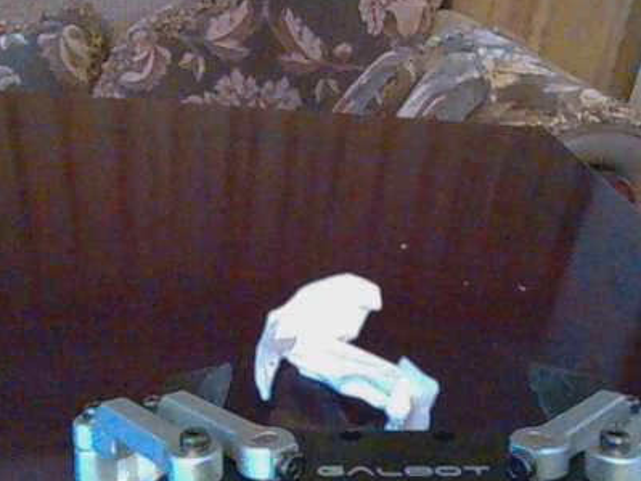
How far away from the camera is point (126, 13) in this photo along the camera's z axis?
1513mm

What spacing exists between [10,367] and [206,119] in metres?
0.275

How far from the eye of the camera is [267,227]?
13.77 inches

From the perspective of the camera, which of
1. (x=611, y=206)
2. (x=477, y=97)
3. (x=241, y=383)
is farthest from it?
(x=477, y=97)

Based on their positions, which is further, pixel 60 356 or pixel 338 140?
pixel 338 140

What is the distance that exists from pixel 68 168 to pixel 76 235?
82 mm

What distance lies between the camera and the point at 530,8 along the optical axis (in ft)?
7.240

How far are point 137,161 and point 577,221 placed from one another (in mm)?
285

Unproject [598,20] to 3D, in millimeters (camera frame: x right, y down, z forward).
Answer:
(1030, -817, 2256)

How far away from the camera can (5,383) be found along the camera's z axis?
0.763 ft

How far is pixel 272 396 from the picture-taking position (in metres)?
0.240

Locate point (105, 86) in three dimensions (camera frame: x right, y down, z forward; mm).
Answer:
(-464, -334, 1373)

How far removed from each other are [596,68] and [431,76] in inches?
62.93

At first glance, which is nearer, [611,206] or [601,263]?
[601,263]

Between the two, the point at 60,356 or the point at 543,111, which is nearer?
the point at 60,356

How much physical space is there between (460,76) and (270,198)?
2.190 feet

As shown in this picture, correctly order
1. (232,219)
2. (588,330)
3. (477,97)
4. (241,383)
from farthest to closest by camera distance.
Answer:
(477,97) → (232,219) → (588,330) → (241,383)

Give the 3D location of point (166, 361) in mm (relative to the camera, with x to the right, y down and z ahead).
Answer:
(-60, 47, 251)

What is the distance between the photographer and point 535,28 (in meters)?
2.225

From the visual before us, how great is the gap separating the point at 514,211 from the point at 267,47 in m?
1.065

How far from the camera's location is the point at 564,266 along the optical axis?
34.9 centimetres

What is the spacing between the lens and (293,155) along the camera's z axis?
43.8 cm

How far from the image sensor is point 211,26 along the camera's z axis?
4.440 feet
